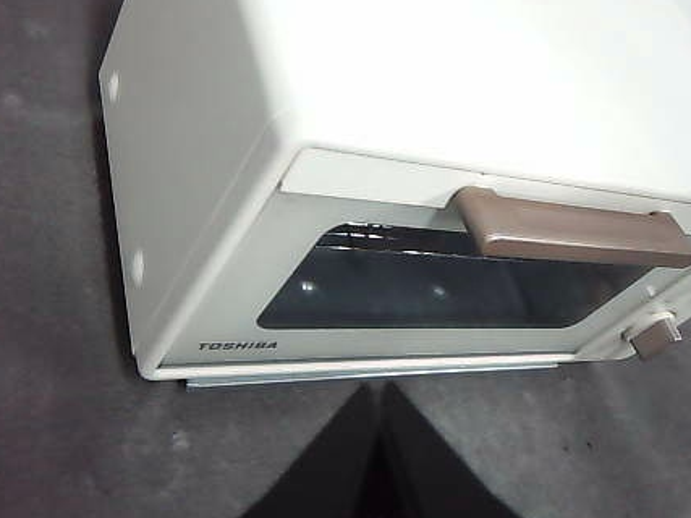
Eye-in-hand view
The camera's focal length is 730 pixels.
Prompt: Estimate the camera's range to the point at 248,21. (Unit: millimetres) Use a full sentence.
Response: Along the camera's viewing axis, the point at 248,21 is 263 mm out.

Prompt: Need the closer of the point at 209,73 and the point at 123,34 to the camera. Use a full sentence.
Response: Looking at the point at 209,73 and the point at 123,34, what sits nearer the lens is the point at 209,73.

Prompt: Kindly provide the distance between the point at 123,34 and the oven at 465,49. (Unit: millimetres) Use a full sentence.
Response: The point at 123,34 and the oven at 465,49 sit about 198 mm from each other.

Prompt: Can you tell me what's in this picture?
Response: A white Toshiba toaster oven with a brown handle and a knob sits on a dark grey surface, with dark gripper fingers at the bottom edge of the view.

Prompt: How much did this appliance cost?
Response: I can't tell its price from the photo.

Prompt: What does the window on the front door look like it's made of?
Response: It looks like it's made of glass.

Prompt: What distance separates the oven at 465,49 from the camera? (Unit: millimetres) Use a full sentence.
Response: The oven at 465,49 is at a depth of 318 mm.

